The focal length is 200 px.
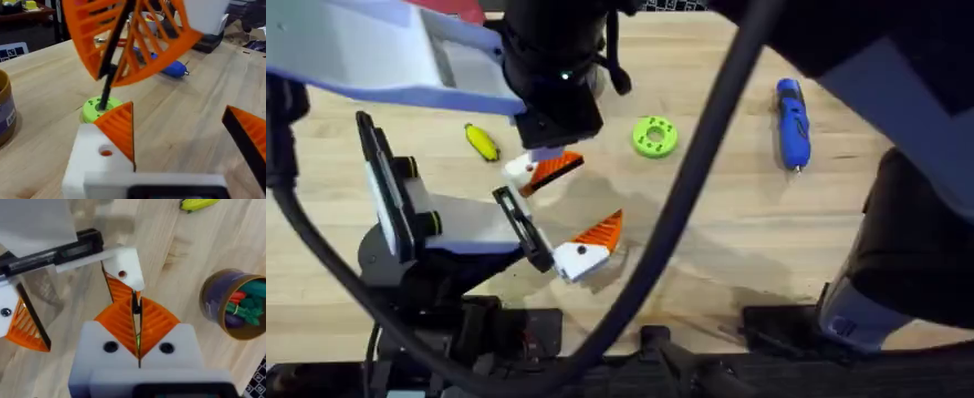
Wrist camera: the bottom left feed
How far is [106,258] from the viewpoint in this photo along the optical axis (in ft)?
0.670

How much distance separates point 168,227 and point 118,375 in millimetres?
355

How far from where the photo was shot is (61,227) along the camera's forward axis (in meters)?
0.156

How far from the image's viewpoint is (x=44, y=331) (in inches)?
9.73

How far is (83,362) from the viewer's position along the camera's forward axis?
0.130 m

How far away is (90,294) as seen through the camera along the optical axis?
1.363 feet

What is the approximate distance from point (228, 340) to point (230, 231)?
289 millimetres

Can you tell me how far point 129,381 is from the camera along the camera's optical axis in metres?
0.109

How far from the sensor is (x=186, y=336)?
0.152 m

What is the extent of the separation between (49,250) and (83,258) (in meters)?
0.032

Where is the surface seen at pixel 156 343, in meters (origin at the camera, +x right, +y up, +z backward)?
(0.018, -0.035, -0.155)

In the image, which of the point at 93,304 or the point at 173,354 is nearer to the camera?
the point at 173,354

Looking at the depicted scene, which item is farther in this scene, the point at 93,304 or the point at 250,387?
the point at 250,387

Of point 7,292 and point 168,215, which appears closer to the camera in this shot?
point 7,292

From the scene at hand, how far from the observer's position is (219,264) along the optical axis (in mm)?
461

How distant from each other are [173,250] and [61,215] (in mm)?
316

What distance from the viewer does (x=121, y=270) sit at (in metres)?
0.226

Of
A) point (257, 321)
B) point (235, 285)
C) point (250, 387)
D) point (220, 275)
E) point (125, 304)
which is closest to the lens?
point (125, 304)

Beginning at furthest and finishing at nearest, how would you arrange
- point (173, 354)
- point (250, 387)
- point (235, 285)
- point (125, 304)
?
point (250, 387)
point (235, 285)
point (125, 304)
point (173, 354)

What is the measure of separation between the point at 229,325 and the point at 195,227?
0.736 feet

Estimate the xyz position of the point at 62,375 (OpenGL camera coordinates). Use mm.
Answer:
(-160, -175, -465)

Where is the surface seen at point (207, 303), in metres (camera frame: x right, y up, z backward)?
(0.163, -0.012, -0.443)

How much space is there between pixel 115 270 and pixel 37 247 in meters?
0.081
